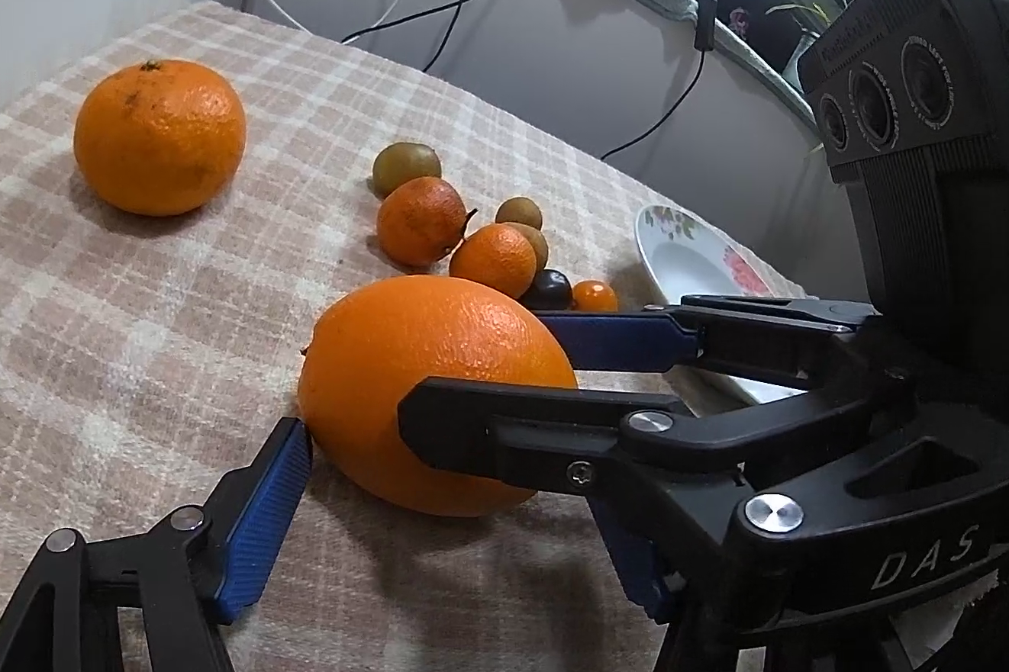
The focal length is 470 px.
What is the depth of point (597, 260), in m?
0.28
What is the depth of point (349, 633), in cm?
9.9
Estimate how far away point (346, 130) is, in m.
0.26
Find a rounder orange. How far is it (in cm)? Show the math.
Location: (497, 257)
Opposite edges: (463, 244), (536, 270)
Size in the image = √((536 - 463)² + (270 - 244)²) = 77 px
Actual size ≈ 3.2 cm
Distance = focal length · actual size / size in the image = 470 · 3.2 / 77 = 19.5 cm
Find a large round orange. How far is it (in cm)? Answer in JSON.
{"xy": [162, 126], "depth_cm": 13.1}
